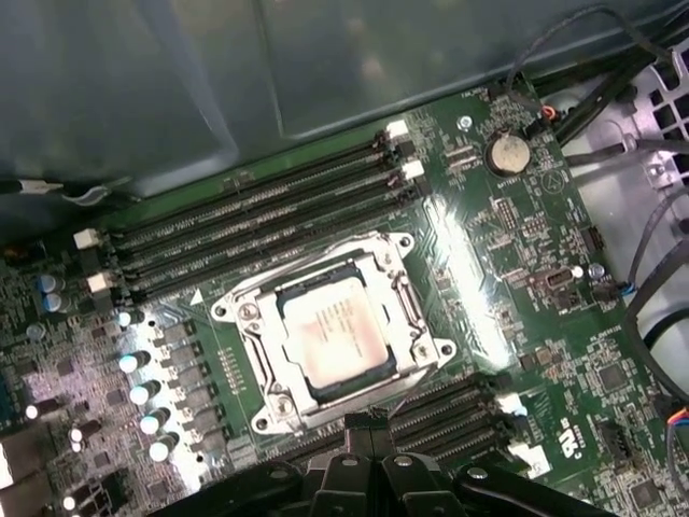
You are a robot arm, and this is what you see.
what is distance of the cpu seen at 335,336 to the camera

Roughly 197 mm from the viewpoint.

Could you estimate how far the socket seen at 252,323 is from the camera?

It's 199 mm away.

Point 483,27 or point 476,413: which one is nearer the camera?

Looks like point 483,27.

